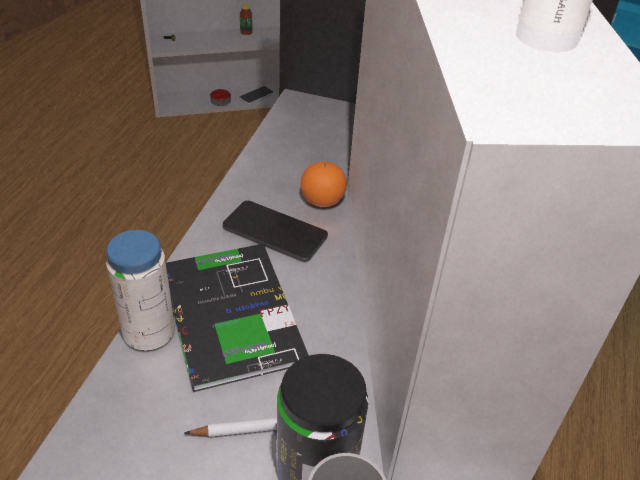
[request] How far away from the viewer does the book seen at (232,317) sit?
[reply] about 89.3 centimeters
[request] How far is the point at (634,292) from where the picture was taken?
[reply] about 220.1 centimeters
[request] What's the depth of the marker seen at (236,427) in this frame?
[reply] about 77.6 centimeters
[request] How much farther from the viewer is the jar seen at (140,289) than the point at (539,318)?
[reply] about 22.8 centimeters
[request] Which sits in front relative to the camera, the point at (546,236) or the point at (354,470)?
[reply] the point at (546,236)
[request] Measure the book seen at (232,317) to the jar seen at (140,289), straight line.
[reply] about 15.0 centimeters
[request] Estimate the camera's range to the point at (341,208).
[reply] about 108.3 centimeters
